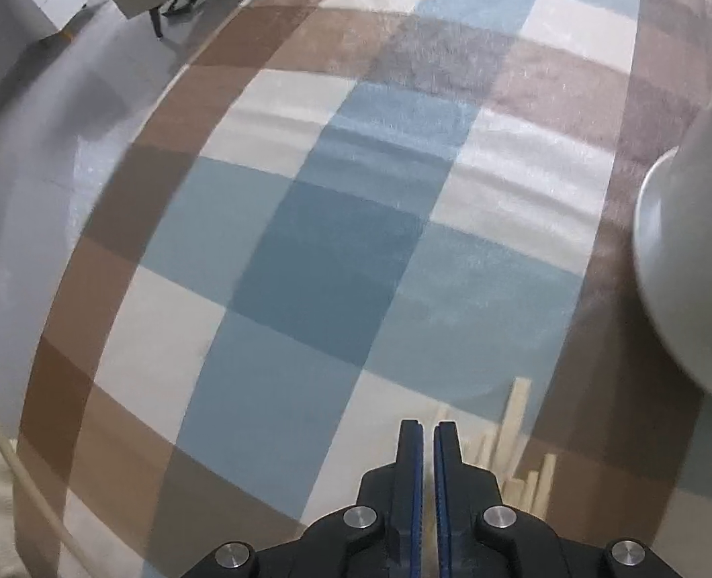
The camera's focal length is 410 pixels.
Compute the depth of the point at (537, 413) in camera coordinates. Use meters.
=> 0.116 m.
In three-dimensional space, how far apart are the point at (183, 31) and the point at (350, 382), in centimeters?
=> 105.9 cm.
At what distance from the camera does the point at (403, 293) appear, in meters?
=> 0.138 m.
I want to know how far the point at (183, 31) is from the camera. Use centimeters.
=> 82.1 cm.
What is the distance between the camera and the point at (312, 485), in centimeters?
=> 12.6 cm.
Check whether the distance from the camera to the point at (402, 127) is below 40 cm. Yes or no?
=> Yes.
